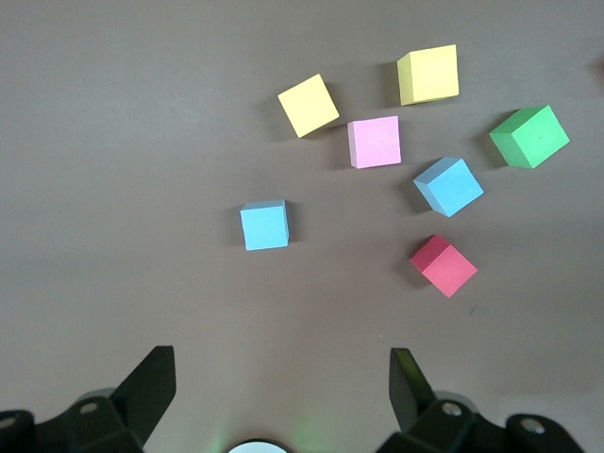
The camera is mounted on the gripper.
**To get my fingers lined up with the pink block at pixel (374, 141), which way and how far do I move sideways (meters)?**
right 0.103 m

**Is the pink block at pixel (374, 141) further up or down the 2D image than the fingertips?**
up

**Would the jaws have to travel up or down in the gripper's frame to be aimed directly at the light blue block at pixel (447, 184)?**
up

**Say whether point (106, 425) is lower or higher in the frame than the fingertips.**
lower

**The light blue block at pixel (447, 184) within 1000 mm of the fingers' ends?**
yes

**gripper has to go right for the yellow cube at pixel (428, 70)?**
yes

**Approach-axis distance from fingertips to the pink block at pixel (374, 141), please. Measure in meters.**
0.345 m

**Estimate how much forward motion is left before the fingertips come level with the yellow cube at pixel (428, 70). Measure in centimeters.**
33.3 cm

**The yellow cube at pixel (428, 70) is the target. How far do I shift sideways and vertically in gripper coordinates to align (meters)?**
right 0.171 m; up 0.243 m

